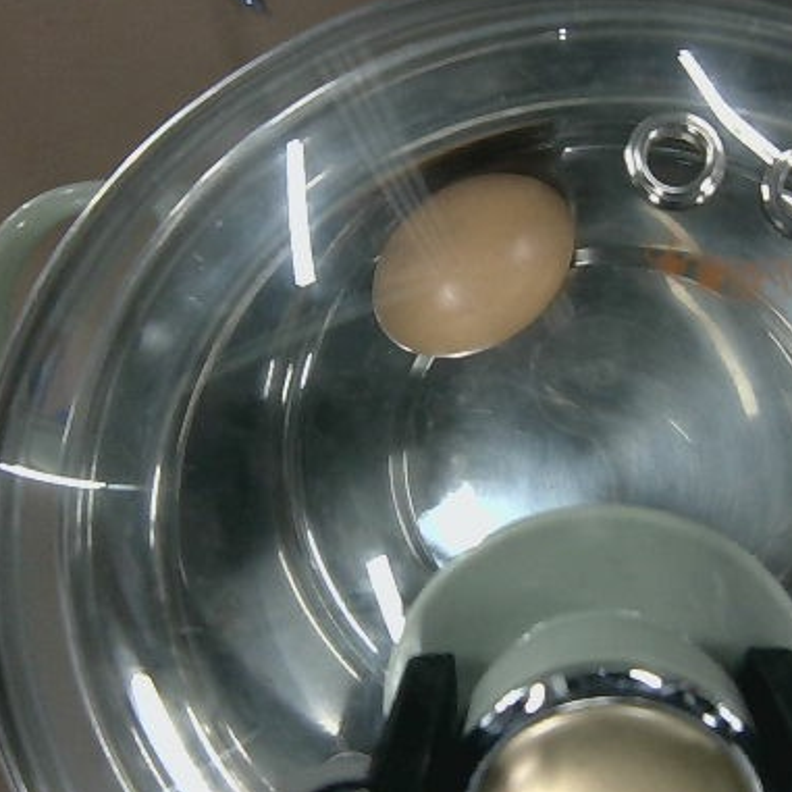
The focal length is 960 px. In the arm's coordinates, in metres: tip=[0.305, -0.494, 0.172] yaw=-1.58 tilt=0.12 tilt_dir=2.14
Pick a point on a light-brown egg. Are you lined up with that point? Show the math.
Light-brown egg: pixel (472, 267)
Going straight down, the gripper lands at: (599, 710)
Gap right in the image ~ -0.036 m
Gap up in the image ~ 0.068 m
Image right, in the arm's axes = (cos(yaw), sin(yaw)) = (cos(-1.58), sin(-1.58)) = (-0.009, -1.000)
Image up, in the arm's axes = (-sin(yaw), cos(yaw)) = (1.000, -0.009)
Move = gap right * image right + gap up * image up = -0.036 * (-0.009, -1.000) + 0.068 * (1.000, -0.009) = (0.068, 0.035) m
Goal = tip + move = (0.305, -0.494) + (0.068, 0.035) = (0.373, -0.459) m
Distance to move = sqrt(0.068**2 + 0.035**2) = 0.076 m
Lined up (within 0.02 m)? 0.076 >= 0.02, so no
